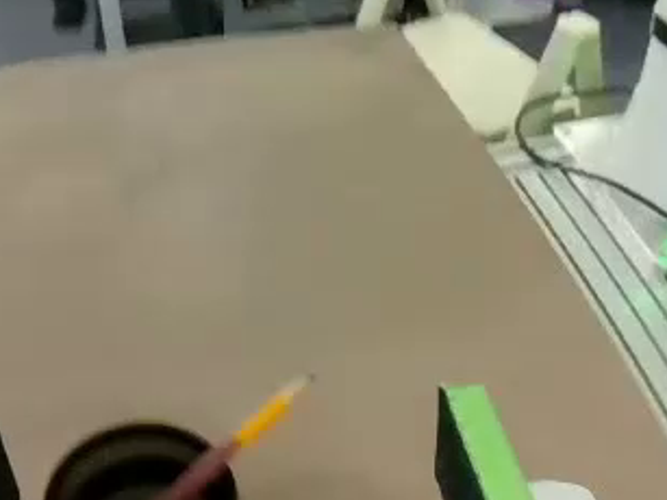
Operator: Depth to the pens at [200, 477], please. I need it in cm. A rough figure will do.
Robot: Around 32 cm.
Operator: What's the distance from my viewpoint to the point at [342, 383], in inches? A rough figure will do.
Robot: Maybe 19 in.
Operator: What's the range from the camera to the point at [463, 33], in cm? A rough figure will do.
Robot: 124 cm or so.
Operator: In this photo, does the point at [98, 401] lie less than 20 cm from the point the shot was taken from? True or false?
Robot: false
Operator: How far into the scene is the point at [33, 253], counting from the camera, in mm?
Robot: Its depth is about 548 mm.
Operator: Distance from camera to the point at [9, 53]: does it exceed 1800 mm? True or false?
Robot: true
